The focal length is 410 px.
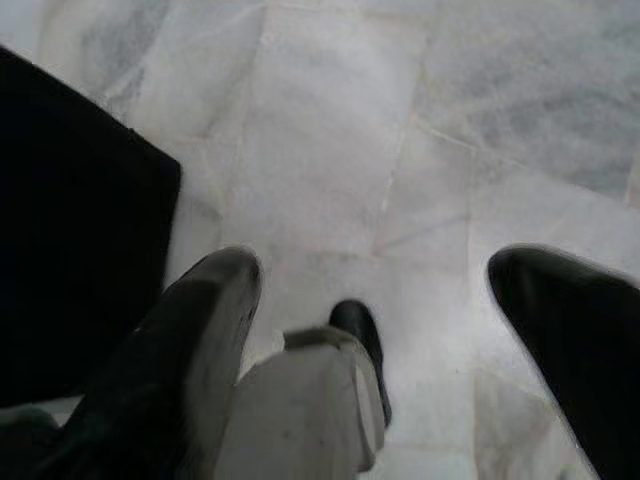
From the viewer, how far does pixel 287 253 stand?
0.634 meters

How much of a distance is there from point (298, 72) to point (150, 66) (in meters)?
0.261

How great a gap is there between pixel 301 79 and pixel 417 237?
1.016ft

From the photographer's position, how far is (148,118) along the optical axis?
0.685 meters

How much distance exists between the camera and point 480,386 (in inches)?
22.90

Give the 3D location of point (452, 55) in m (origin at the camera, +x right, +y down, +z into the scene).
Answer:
(0.202, -0.275, 0.613)

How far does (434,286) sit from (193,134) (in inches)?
17.93

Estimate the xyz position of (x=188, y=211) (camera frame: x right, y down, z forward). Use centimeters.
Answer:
(-21.5, -4.1, 66.1)

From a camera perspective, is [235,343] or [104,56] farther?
[104,56]

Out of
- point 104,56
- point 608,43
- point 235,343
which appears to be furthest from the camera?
point 104,56

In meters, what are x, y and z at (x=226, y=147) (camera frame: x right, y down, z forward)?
(-0.152, -0.144, 0.657)

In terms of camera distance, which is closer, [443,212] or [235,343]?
[235,343]

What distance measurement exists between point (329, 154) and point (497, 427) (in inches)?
18.53

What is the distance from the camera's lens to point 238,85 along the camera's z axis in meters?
0.661

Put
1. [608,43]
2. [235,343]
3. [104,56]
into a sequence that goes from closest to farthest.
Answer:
[235,343], [608,43], [104,56]

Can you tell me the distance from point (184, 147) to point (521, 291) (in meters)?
0.661

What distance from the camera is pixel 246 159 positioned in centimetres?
65.1

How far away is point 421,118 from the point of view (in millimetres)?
615

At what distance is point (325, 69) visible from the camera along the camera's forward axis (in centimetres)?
64.0

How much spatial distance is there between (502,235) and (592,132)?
0.197m

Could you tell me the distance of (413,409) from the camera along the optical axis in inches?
23.31

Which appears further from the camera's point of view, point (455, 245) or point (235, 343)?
point (455, 245)

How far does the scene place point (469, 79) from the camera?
0.608m
